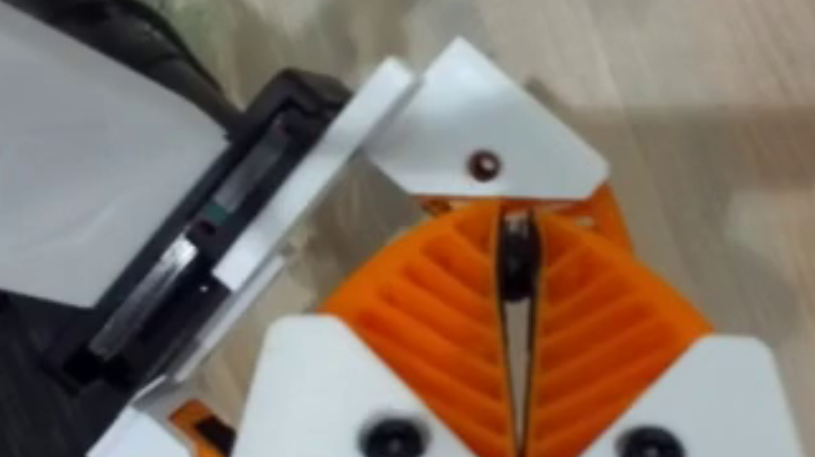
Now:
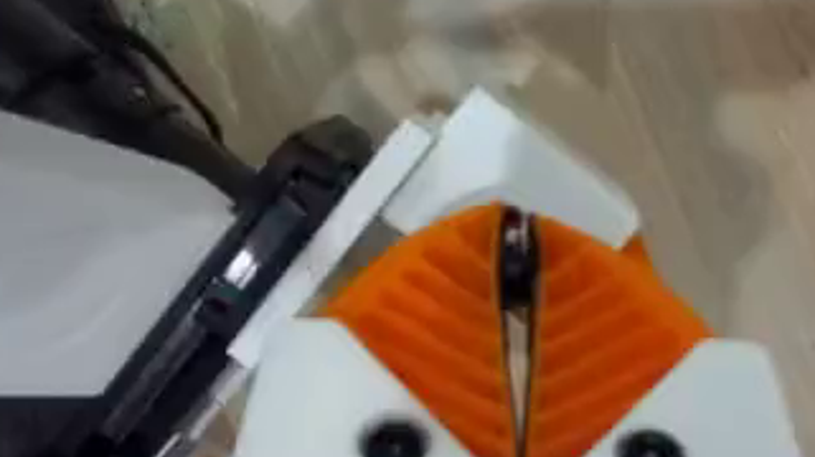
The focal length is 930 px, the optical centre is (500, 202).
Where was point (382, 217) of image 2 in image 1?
[365, 151]
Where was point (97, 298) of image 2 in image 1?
[94, 206]
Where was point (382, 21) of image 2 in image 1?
[385, 29]
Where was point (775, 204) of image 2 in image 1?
[757, 217]
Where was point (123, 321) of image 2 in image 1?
[117, 234]
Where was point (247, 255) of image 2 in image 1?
[237, 182]
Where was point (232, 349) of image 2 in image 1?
[219, 270]
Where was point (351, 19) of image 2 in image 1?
[357, 26]
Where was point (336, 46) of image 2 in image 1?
[340, 50]
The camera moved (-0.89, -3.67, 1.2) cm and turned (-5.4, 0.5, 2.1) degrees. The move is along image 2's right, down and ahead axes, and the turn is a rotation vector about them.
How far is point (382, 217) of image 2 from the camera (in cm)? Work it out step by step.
In image 1: (365, 151)
Lens distortion: small
With the camera's turn undone = (365, 151) rotated by (5.4, -0.5, -2.1) degrees = (352, 67)
Shift in y = 67 - 217 = -150 px
Pixels from centre = 67 - 202 = -135 px
Depth = (focal length · move down - pixels from centre · move ahead) / shift = (930 · (-3.67) - (-135) · 1.2) / (-150) = (-3413.1 - (-162)) / (-150) = -3251.1 / (-150) = 21.7 cm
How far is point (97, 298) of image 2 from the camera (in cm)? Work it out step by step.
In image 1: (94, 206)
Lens distortion: small
With the camera's turn undone = (94, 206) rotated by (5.4, -0.5, -2.1) degrees = (82, 133)
Shift in y = 133 - 298 = -165 px
Pixels from centre = 133 - 202 = -69 px
Depth = (focal length · move down - pixels from centre · move ahead) / shift = (930 · (-3.67) - (-69) · 1.2) / (-165) = (-3413.1 - (-82.8)) / (-165) = -3330.3 / (-165) = 20.2 cm
